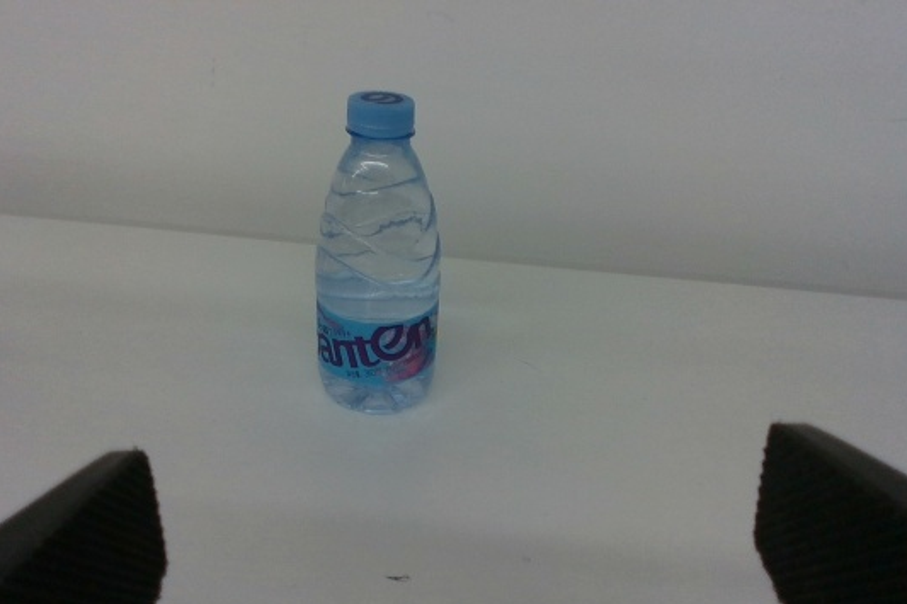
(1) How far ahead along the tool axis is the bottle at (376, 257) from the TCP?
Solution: I'd say 24.4 centimetres.
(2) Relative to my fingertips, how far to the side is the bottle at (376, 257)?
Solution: I'd say 3.2 centimetres left.
